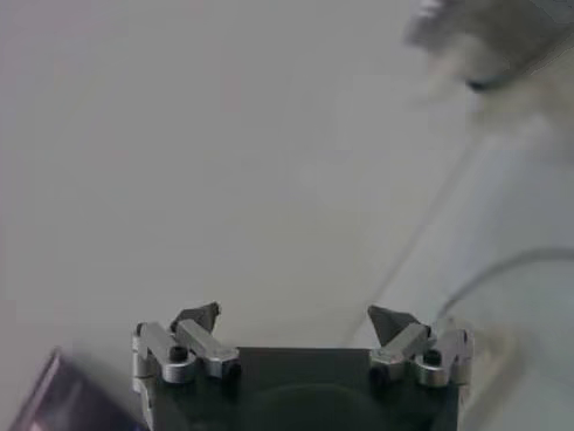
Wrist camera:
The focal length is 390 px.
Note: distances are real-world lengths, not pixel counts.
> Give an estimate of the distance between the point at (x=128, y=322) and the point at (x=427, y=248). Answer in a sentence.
The distance of the point at (x=128, y=322) from the point at (x=427, y=248) is about 54.1 cm.
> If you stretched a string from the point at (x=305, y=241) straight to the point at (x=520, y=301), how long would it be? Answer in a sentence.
As the crow flies, the point at (x=305, y=241) to the point at (x=520, y=301) is 35.7 cm.
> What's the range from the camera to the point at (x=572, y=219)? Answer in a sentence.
The camera is separated from the point at (x=572, y=219) by 37.0 cm.
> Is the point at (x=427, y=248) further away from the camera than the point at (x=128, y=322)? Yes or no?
no
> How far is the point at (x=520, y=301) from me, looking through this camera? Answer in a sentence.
The camera is separated from the point at (x=520, y=301) by 37.5 cm.
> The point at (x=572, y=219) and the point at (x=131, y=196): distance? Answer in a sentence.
As the crow flies, the point at (x=572, y=219) to the point at (x=131, y=196) is 62.3 cm.
